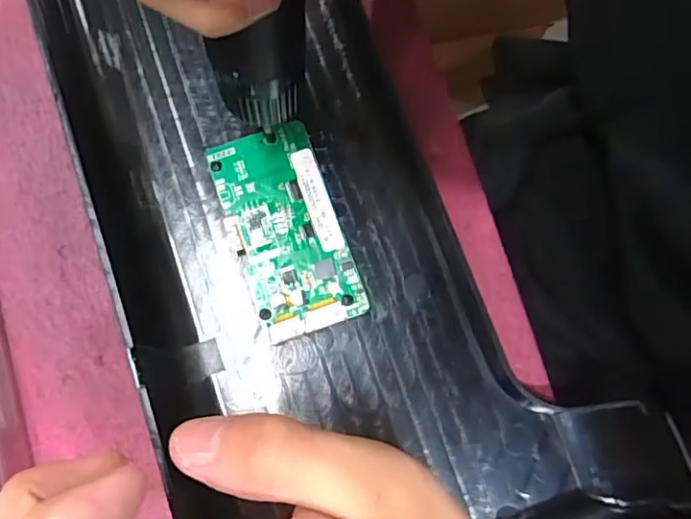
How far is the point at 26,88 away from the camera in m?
0.279

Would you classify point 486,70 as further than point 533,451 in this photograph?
Yes

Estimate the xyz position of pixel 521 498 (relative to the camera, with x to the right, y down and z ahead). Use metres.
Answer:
(0.074, 0.100, 0.240)

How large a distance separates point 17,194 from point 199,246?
0.093 meters

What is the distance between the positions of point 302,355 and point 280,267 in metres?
0.040

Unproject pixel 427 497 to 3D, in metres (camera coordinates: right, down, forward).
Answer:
(0.021, 0.061, 0.146)

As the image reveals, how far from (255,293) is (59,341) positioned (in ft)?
0.300

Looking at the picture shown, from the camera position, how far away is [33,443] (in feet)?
0.815

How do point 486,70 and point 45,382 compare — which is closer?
point 45,382

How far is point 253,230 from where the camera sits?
25.7 cm

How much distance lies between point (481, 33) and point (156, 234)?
0.743m

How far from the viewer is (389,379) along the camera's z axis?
0.826ft

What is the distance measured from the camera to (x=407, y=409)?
0.815 ft

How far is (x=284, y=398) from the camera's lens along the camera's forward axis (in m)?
0.244

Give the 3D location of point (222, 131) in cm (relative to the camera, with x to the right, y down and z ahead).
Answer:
(-5.7, -5.9, 26.3)

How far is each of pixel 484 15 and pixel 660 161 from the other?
611mm

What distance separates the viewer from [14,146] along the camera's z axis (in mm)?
275

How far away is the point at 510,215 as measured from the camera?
17.35 inches

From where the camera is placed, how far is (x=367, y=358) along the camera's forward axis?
9.97 inches

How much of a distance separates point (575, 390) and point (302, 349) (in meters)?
0.253
